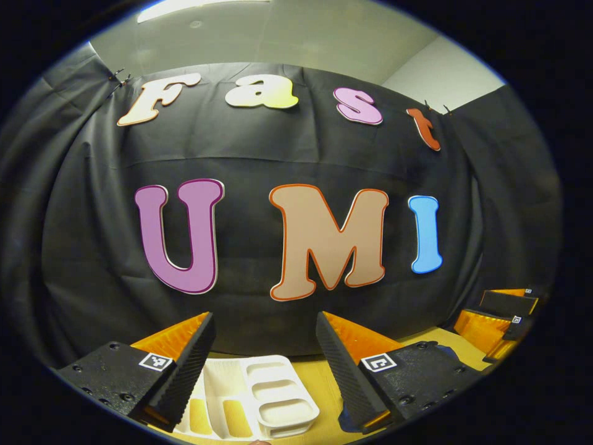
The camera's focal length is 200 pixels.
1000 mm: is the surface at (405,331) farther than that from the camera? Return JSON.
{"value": false}
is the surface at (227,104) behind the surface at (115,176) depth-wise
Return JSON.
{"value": true}
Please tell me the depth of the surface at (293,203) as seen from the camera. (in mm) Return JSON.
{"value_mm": 438}
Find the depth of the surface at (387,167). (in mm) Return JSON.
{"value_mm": 545}
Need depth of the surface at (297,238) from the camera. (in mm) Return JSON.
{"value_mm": 445}
